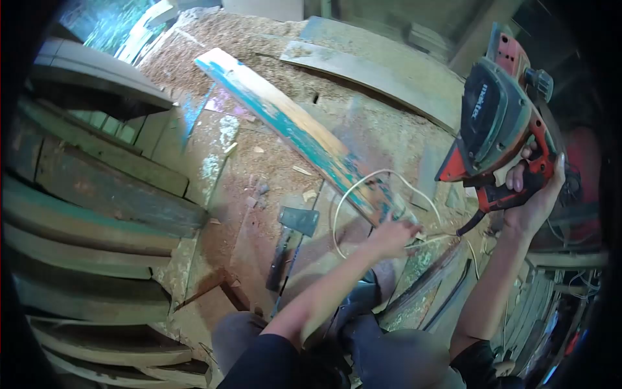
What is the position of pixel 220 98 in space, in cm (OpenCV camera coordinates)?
(-31.7, -36.4, 60.4)

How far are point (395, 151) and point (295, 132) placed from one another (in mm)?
332

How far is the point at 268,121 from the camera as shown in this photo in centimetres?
55.0

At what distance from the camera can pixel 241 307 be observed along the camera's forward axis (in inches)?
22.01

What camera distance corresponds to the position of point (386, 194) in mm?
528

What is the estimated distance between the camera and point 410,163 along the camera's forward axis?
579 millimetres

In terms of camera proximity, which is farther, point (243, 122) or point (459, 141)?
point (243, 122)

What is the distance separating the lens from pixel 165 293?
55.6cm

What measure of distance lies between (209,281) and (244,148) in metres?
0.459

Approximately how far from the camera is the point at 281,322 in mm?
254

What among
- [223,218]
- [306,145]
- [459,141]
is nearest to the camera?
[459,141]

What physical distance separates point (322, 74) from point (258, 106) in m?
0.251

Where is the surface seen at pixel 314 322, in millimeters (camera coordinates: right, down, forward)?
(10, 197, 275)

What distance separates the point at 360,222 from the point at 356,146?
9.28 inches

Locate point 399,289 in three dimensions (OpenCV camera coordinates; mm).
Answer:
(298, 294, 555)

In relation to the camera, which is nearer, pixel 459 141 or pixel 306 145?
pixel 459 141

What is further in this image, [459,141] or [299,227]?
[299,227]

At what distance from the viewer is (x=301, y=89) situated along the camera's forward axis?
24.10 inches

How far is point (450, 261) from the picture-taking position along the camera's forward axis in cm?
50.6

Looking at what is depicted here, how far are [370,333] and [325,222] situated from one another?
348mm

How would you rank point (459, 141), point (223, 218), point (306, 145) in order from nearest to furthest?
1. point (459, 141)
2. point (306, 145)
3. point (223, 218)

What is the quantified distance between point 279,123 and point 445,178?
1.466 feet

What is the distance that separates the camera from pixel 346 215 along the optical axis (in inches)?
23.04
